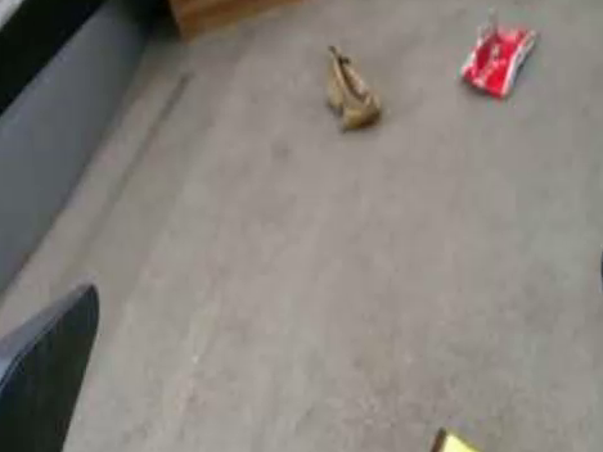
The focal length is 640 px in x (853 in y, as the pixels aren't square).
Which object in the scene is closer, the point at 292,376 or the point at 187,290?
the point at 292,376

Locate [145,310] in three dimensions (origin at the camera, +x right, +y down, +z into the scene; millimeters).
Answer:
(-235, 95, 961)

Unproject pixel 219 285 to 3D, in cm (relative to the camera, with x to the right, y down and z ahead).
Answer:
(-12.0, 6.5, 93.0)

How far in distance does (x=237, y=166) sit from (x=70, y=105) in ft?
1.588

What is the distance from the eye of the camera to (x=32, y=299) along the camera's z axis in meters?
1.110

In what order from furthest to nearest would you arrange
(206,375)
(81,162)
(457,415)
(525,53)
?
1. (81,162)
2. (525,53)
3. (206,375)
4. (457,415)

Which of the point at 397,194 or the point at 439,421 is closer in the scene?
the point at 439,421

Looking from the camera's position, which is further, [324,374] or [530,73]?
[530,73]

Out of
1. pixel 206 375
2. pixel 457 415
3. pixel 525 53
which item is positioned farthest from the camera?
pixel 525 53

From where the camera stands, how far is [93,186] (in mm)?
1352

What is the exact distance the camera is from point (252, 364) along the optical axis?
792mm

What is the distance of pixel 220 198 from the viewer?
43.58 inches

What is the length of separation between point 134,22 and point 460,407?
4.722ft

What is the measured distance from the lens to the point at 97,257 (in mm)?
1132

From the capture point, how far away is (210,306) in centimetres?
90.4

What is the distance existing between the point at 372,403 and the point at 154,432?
274 millimetres

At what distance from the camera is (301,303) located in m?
0.833

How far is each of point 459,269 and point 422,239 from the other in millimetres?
75

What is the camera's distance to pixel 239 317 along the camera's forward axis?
33.91 inches

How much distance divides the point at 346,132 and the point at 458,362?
1.615 ft

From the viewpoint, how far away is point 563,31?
1.043 meters

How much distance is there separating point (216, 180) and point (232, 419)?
0.483m

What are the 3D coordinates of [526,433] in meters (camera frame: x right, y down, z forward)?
(0.208, 0.144, 0.586)
